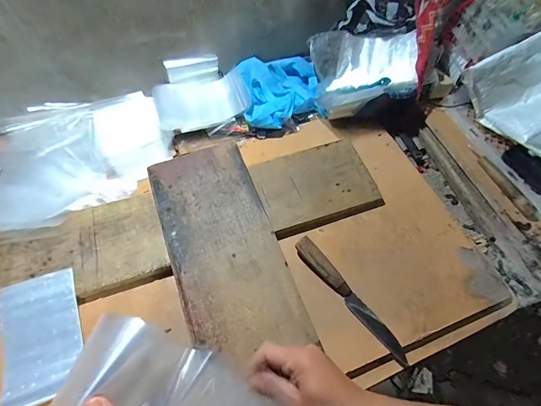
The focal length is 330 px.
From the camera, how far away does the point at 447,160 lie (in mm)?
734

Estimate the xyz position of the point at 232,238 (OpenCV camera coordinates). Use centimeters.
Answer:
(-6.5, 6.1, 57.1)

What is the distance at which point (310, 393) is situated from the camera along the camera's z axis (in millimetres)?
332

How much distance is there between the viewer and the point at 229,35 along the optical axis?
2.369ft

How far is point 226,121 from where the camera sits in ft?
2.439

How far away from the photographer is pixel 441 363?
124.6 cm

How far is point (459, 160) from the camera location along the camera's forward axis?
2.362ft

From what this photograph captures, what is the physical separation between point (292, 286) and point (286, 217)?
13.6 cm

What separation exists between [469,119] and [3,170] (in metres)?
0.995

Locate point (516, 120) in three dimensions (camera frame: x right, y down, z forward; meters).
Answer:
(0.501, -0.167, 0.672)

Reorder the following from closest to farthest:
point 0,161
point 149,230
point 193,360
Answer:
point 193,360, point 149,230, point 0,161

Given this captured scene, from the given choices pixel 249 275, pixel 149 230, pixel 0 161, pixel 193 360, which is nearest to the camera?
pixel 193 360

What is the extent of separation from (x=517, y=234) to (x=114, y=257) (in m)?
0.744

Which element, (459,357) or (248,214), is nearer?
(248,214)

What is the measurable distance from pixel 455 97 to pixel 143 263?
2.512 feet

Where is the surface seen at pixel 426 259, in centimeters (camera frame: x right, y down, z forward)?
(28.6, 10.4, 60.8)

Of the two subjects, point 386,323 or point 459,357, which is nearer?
point 386,323

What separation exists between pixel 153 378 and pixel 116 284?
28.6cm

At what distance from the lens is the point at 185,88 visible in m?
0.749

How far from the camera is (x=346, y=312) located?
55.9 centimetres

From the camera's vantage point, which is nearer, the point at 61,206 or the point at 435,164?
the point at 61,206

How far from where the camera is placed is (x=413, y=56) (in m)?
0.709

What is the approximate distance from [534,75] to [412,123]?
226mm
